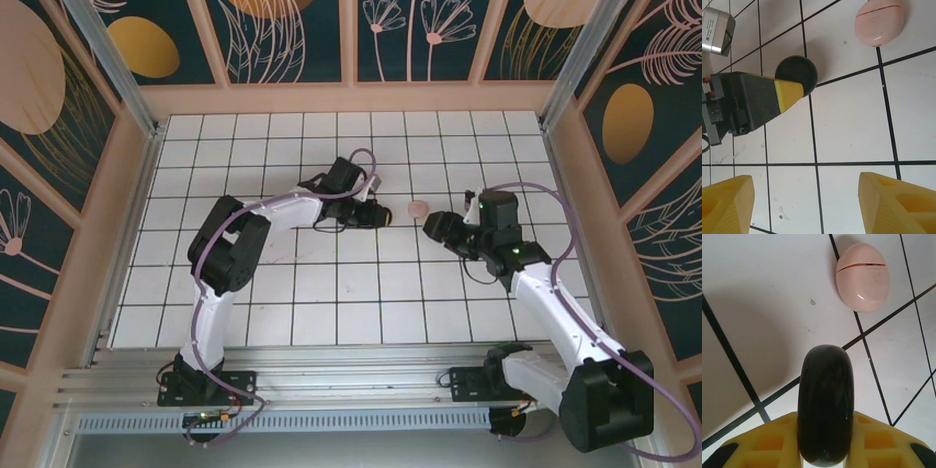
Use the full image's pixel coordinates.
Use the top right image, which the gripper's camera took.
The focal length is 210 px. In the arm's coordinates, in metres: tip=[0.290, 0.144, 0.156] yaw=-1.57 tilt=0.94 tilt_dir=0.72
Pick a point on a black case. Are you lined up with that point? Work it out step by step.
Black case: pixel (798, 72)
Where the gripper would land if lowered vertically: (910, 163)
Gap right in the picture ≈ -0.089 m
Gap up in the picture ≈ 0.098 m
Picture right, in the arm's axes = (cos(yaw), sin(yaw)) = (cos(-1.57), sin(-1.57)) = (0.001, -1.000)
Picture up, in the arm's axes = (-sin(yaw), cos(yaw)) = (1.000, 0.001)
Move = gap right · picture right + gap up · picture up = -0.089 · (0.001, -1.000) + 0.098 · (1.000, 0.001) = (0.098, 0.089) m
Goal = tip + move = (0.290, 0.144) + (0.098, 0.089) = (0.388, 0.233) m
Distance to move = √(0.098² + 0.089²) = 0.132 m
Lined up (within 0.02 m)? 0.132 ≥ 0.02, so no
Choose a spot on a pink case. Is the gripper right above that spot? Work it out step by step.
Pink case: pixel (879, 19)
Where the gripper would land if lowered vertically: (910, 163)
Gap right in the picture ≈ -0.005 m
Gap up in the picture ≈ 0.137 m
Picture right, in the arm's axes = (cos(yaw), sin(yaw)) = (cos(-1.57), sin(-1.57)) = (0.001, -1.000)
Picture up, in the arm's axes = (-sin(yaw), cos(yaw)) = (1.000, 0.001)
Move = gap right · picture right + gap up · picture up = -0.005 · (0.001, -1.000) + 0.137 · (1.000, 0.001) = (0.137, 0.005) m
Goal = tip + move = (0.290, 0.144) + (0.137, 0.005) = (0.427, 0.149) m
Distance to move = √(0.137² + 0.005²) = 0.137 m
Lined up (within 0.02 m)? 0.137 ≥ 0.02, so no
